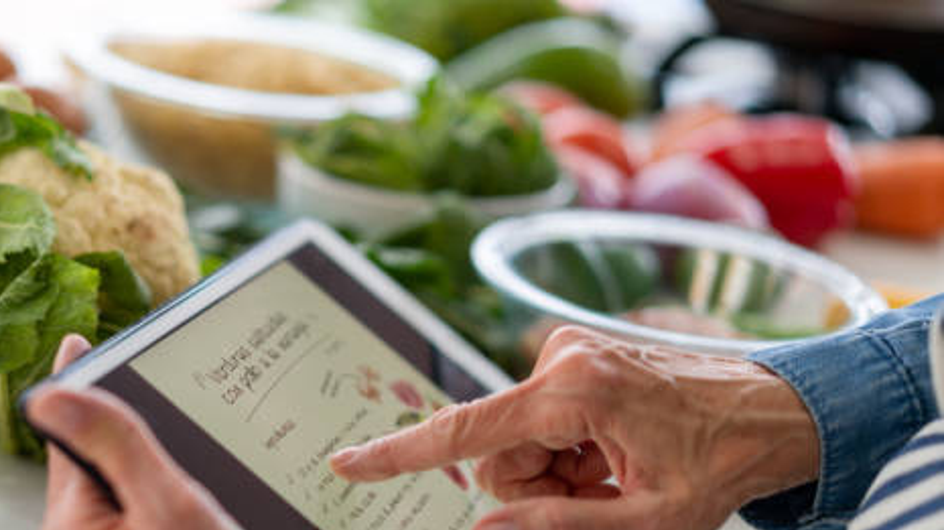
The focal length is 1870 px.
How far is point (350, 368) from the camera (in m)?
0.888
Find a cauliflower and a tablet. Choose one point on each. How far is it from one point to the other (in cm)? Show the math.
Cauliflower: pixel (110, 214), depth ≈ 96.2 cm
Tablet: pixel (307, 405), depth ≈ 85.3 cm
Gap across the image ≈ 14.2 cm
Depth gap = 96.2 - 85.3 = 10.9 cm
Total distance = sqrt(gap across the image^2 + depth gap^2) = sqrt(14.2^2 + 10.9^2) = 17.9 cm
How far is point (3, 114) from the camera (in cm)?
96.3
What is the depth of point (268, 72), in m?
1.357
